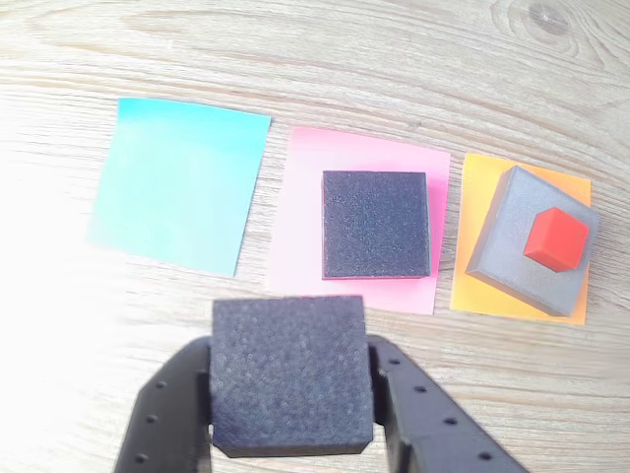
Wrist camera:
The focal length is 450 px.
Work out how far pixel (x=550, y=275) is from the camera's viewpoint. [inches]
Approximately 10.8 inches.
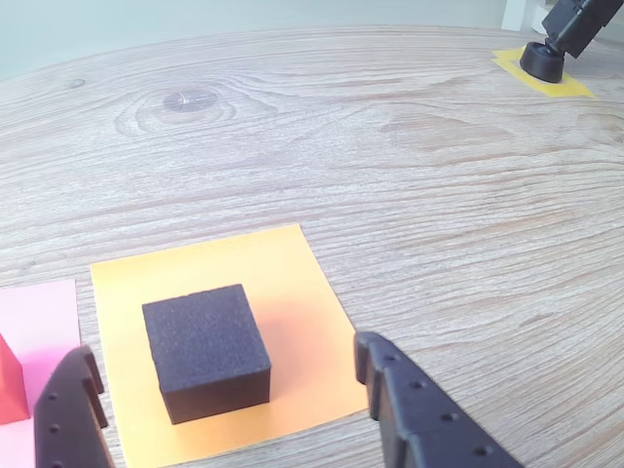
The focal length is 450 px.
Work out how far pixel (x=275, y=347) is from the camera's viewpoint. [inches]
Approximately 9.9 inches.
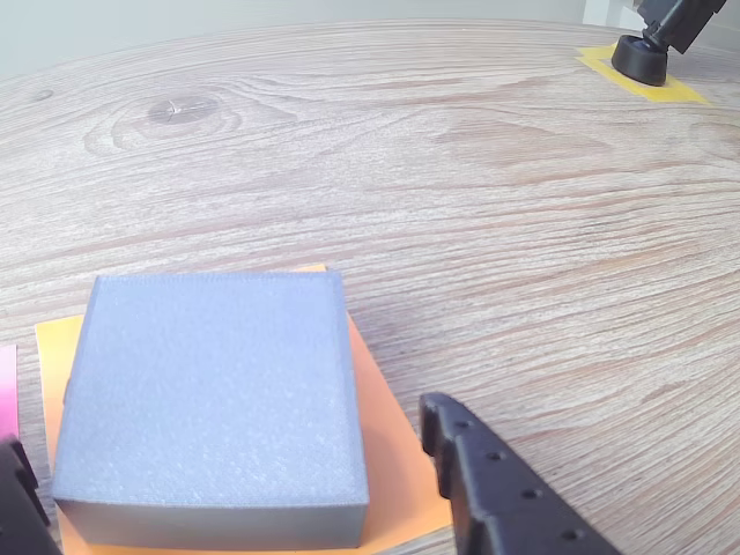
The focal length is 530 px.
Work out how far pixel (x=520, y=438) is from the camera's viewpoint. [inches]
Approximately 6.7 inches.
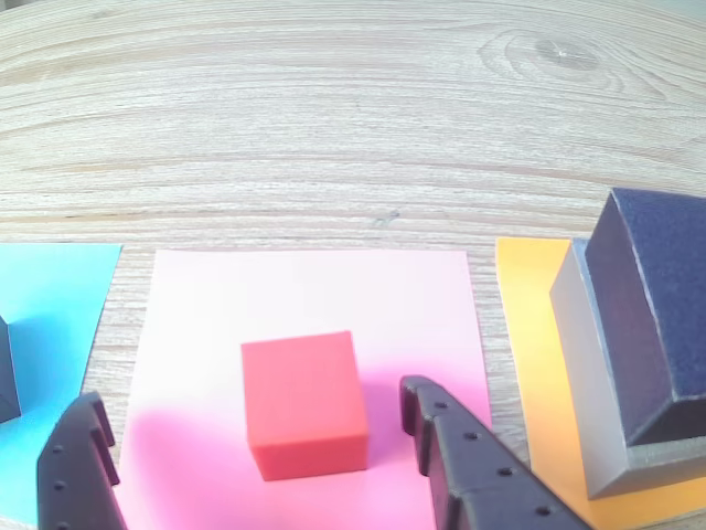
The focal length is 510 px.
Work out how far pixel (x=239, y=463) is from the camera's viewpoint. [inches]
Approximately 5.5 inches.
